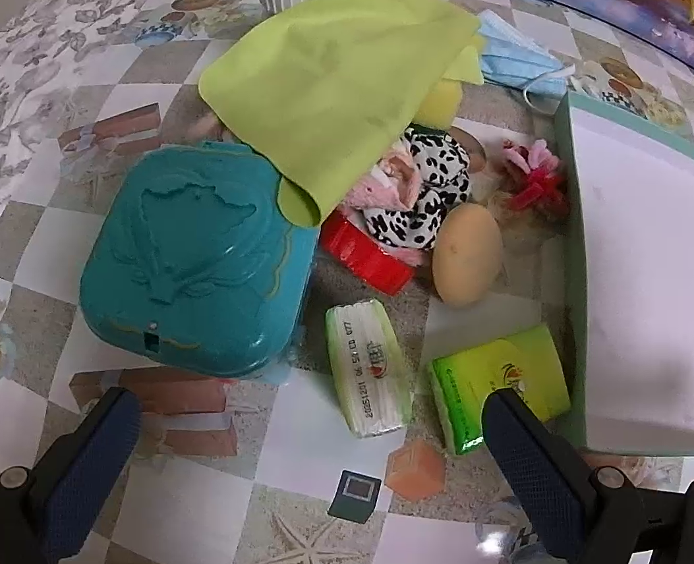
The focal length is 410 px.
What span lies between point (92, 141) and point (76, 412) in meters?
0.197

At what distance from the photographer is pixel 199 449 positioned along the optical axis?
179 mm

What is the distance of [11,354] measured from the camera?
189 mm

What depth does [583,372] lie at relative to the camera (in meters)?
0.167

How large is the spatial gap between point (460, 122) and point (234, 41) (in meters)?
0.196

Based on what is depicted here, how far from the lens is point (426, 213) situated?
17.6cm

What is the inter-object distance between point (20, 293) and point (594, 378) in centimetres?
35.9

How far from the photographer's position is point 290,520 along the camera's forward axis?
169mm

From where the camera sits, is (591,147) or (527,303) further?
(591,147)

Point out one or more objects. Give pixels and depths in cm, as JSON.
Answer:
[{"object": "bright green tissue pack", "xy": [499, 380], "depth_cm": 17.2}, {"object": "teal plastic box", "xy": [196, 265], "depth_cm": 12.0}, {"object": "tan egg-shaped sponge", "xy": [466, 255], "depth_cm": 18.3}, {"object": "lime green cloth", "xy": [337, 87], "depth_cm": 15.4}]

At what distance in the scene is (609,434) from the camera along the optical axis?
181mm

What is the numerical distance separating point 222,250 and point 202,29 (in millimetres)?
289

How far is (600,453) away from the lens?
17.5 centimetres

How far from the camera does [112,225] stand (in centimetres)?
12.4

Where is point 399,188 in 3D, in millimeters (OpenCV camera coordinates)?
(20, -35, 149)

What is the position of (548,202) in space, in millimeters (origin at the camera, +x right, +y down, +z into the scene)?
(119, -46, 215)

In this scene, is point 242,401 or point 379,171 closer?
point 379,171

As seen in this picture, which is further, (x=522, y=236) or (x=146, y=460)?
(x=522, y=236)
